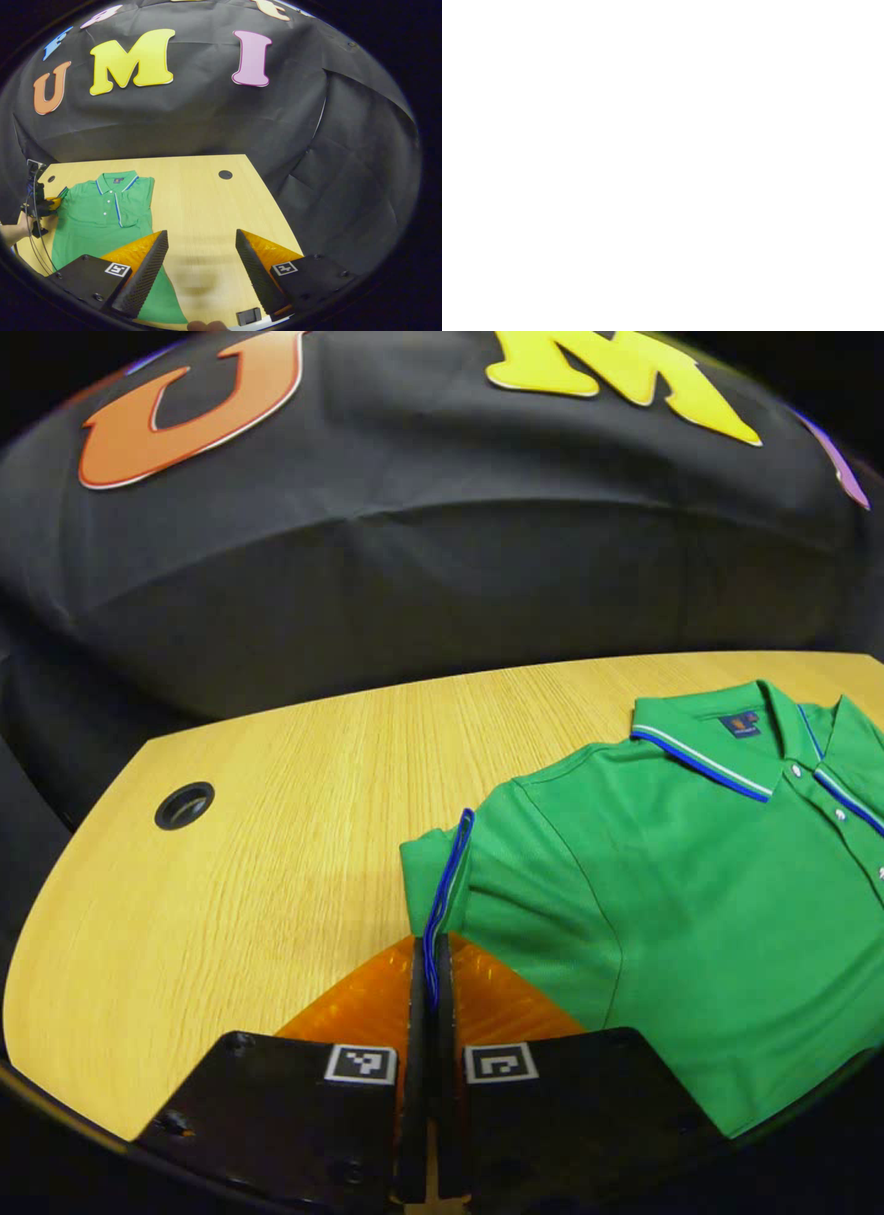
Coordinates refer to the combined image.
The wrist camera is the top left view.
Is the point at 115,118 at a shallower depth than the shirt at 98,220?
nope

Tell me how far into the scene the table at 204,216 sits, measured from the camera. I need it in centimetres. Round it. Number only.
40

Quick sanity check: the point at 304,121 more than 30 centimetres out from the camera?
yep

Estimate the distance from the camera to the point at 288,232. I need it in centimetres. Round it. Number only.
37

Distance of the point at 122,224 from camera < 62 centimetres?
yep

